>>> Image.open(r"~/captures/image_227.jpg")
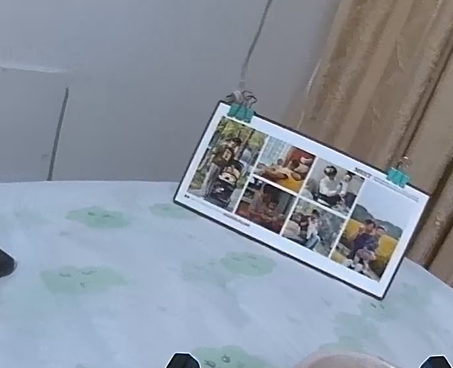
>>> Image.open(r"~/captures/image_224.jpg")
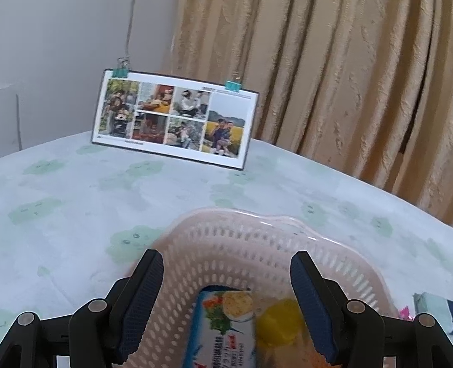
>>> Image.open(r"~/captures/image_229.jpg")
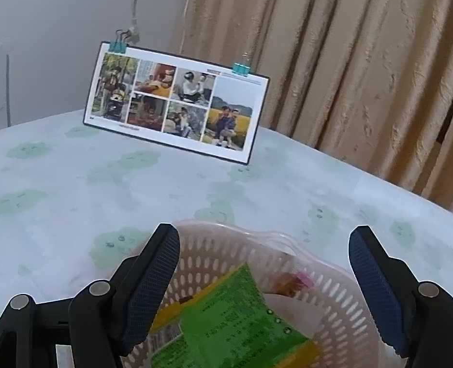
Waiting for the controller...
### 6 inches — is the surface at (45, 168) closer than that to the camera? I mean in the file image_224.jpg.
no

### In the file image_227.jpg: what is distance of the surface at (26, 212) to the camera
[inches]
approximately 15 inches

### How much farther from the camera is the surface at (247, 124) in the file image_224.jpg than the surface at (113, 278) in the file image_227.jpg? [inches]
5 inches

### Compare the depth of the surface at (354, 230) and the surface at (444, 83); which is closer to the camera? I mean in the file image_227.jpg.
the surface at (354, 230)

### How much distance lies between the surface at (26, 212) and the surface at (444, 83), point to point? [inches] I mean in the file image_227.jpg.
approximately 37 inches

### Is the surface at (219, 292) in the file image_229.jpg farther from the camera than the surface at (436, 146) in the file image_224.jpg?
no

